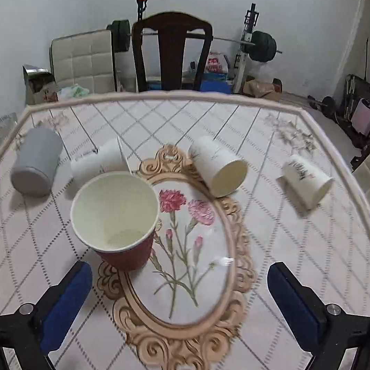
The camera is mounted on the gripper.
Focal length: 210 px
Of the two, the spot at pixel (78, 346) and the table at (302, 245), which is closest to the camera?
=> the spot at pixel (78, 346)
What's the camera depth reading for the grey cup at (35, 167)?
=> 27.1 cm
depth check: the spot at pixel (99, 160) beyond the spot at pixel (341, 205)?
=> no
